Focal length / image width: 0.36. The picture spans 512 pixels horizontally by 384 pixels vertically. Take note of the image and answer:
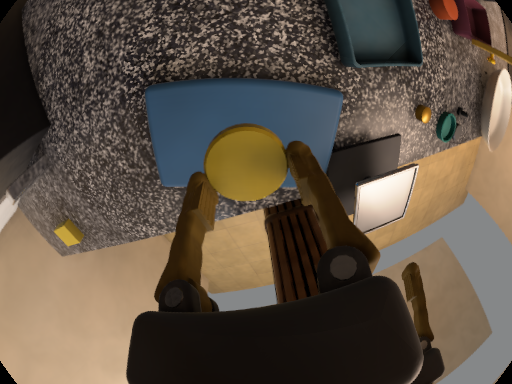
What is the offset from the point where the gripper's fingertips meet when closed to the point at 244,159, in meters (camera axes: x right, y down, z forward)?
(-0.003, -0.008, -0.014)

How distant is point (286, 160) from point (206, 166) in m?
0.055

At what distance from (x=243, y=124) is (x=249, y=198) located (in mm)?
56

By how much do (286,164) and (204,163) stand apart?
0.056m

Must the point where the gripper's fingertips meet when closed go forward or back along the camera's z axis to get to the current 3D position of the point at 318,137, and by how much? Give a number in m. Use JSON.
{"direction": "forward", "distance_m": 0.088}

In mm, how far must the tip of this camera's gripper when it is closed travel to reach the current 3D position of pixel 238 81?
118

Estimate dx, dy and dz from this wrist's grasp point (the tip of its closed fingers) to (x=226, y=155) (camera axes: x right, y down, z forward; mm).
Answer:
(-15, -10, -17)

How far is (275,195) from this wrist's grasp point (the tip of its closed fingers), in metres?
0.183

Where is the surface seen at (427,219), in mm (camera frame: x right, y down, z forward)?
(2725, 437, 2016)

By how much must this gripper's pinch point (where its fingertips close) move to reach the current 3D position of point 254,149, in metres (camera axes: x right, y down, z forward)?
(0.004, -0.014, -0.018)

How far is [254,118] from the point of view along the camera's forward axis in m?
0.204

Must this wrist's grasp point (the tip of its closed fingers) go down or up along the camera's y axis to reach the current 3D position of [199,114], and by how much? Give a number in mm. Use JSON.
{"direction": "up", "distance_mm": 77}

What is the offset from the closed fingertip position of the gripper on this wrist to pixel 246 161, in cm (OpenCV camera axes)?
(-0.2, -0.7, -1.3)

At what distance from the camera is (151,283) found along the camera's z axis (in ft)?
4.234

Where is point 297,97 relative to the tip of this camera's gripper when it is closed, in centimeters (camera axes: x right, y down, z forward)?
(5.3, -9.6, 5.6)

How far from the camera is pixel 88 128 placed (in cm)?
20.4

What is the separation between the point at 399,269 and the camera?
264.7cm

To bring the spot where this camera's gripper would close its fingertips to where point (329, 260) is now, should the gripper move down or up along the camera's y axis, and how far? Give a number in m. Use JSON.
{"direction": "down", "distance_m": 0.036}

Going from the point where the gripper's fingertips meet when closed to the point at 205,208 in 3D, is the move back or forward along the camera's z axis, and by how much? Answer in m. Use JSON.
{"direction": "back", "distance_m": 0.022}

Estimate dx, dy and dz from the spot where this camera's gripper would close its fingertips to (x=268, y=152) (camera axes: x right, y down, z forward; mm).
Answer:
(13, -12, -16)
